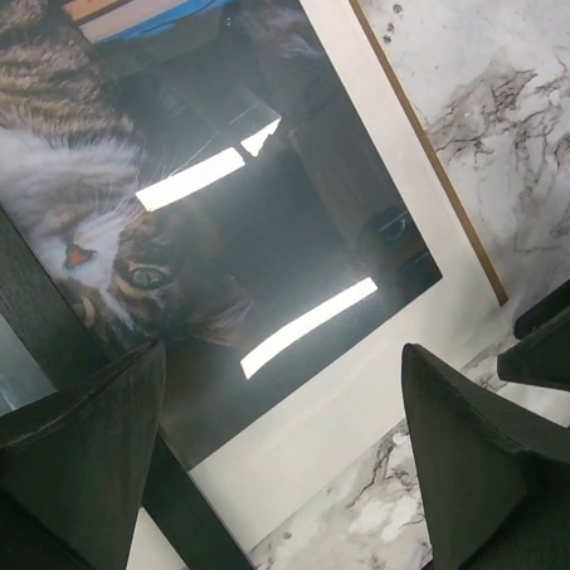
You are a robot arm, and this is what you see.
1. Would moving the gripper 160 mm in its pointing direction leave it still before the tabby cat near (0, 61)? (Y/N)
N
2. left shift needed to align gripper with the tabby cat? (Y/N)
Y
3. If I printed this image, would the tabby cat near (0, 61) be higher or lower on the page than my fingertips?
higher
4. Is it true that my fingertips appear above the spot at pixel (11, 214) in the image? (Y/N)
N
